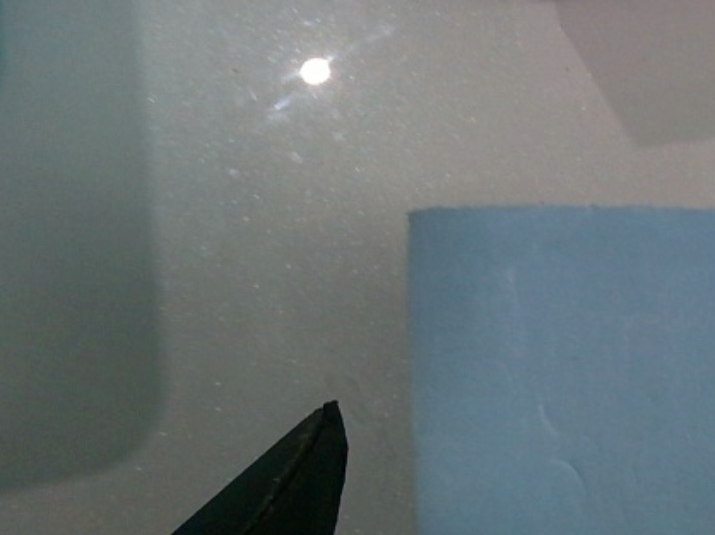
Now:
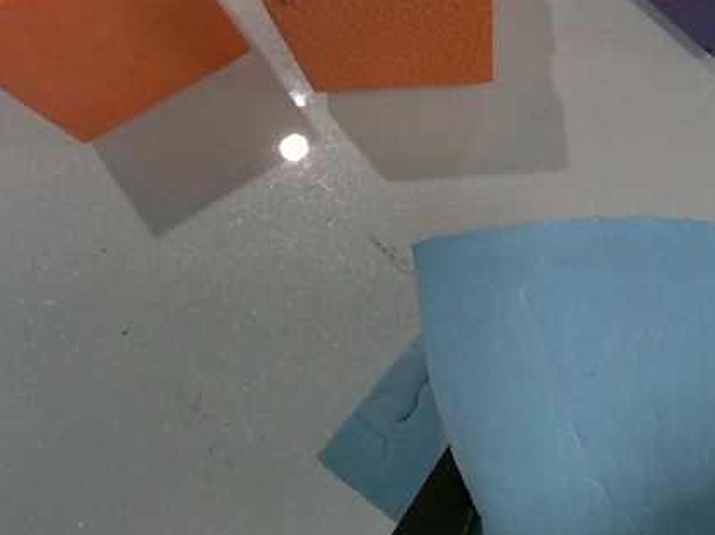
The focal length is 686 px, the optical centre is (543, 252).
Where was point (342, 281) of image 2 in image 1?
out of view
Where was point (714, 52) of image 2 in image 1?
out of view
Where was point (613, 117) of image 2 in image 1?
out of view
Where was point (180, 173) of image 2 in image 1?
out of view
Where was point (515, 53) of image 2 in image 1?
out of view
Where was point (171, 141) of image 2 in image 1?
out of view
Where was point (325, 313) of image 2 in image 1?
out of view
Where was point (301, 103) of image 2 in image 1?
out of view
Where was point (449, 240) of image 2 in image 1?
moved
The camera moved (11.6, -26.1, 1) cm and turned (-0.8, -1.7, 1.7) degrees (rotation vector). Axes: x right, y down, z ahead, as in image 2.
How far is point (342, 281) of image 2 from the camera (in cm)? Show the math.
In image 1: out of view, so can't triangulate
Depth by eye ≈ 21.3 cm
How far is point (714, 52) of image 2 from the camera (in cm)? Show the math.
In image 1: out of view, so can't triangulate
Depth by eye ≈ 23.4 cm
